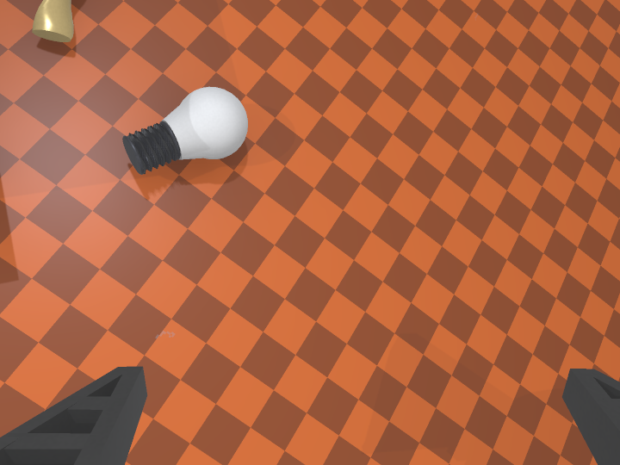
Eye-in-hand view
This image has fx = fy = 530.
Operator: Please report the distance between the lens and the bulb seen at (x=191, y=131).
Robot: Approximately 17.1 centimeters
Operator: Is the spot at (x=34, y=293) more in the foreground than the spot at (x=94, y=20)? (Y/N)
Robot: Y
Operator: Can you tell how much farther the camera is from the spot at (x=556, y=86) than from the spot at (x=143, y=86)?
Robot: Approximately 6.6 centimeters
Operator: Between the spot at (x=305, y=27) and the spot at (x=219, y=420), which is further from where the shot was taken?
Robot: The spot at (x=305, y=27)
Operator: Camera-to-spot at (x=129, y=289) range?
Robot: Approximately 17.3 centimeters
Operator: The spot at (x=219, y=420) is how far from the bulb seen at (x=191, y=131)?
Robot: Approximately 9.4 centimeters
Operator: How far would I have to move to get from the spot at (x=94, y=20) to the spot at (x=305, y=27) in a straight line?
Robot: Approximately 8.1 centimeters
